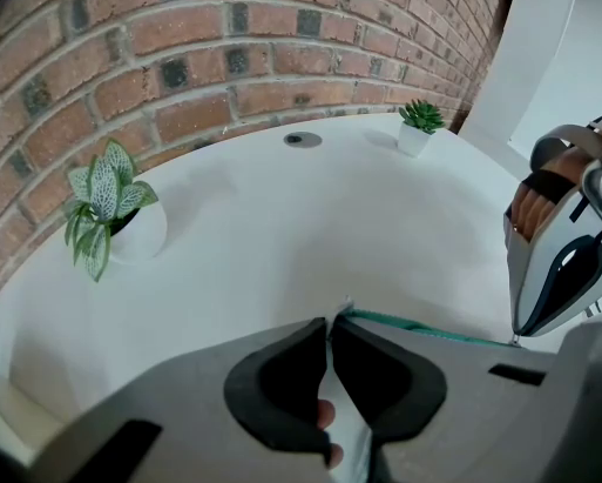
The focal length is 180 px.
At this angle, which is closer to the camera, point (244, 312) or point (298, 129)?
point (244, 312)

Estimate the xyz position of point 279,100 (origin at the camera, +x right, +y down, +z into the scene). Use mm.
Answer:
(-41, -232, 246)

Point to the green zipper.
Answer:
(431, 330)

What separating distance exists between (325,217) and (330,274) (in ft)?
0.184

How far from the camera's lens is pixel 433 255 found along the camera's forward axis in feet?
0.450

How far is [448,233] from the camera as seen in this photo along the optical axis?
151 millimetres

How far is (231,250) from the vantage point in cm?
14.2

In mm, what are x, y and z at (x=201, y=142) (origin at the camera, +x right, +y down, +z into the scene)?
(-155, -147, 234)

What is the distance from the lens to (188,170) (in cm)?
20.6

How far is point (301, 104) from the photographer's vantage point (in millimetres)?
268

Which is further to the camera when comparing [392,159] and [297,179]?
[392,159]

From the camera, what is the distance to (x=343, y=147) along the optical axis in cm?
24.0

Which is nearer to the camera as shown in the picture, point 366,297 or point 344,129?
point 366,297

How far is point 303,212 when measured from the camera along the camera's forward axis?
0.166m

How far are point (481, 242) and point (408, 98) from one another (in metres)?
0.496

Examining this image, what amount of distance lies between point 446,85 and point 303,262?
85.0cm

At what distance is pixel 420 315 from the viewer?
109mm

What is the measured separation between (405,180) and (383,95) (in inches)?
12.40
